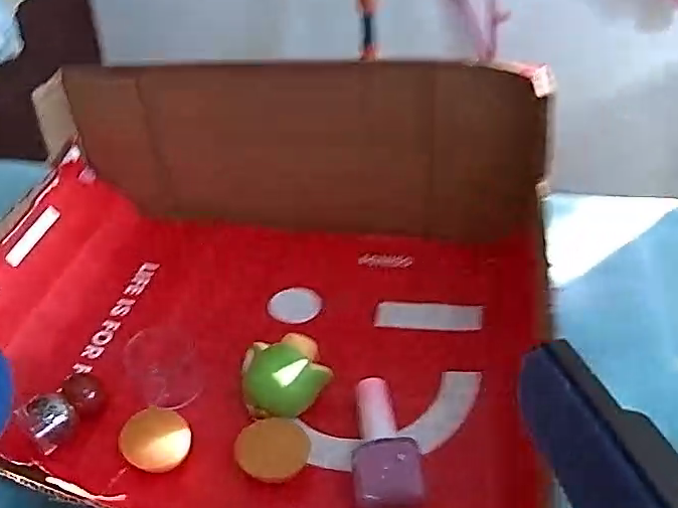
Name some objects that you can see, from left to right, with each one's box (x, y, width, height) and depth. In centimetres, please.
toy burger bun: [119, 407, 73, 66], 29.4 cm
toy burger bun: [234, 417, 77, 66], 28.6 cm
green toy: [242, 340, 91, 78], 30.7 cm

